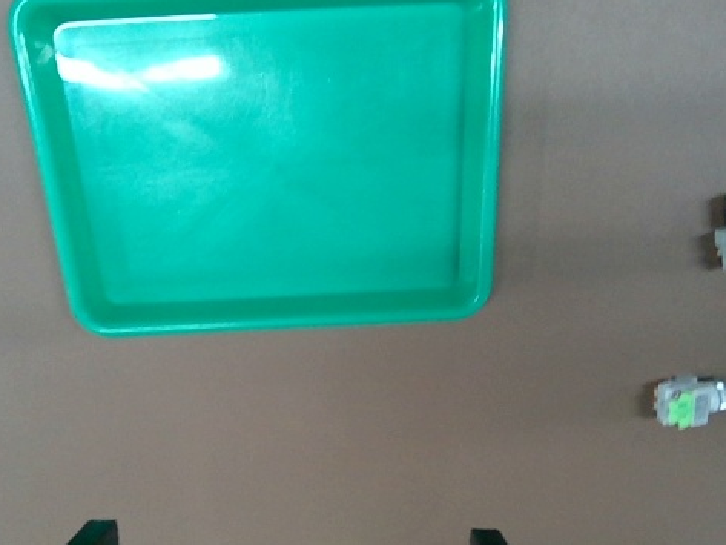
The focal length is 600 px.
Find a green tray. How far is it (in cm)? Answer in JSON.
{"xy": [267, 146], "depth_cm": 45.1}
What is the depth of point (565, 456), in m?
0.570
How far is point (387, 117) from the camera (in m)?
0.445
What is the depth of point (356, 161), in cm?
45.7
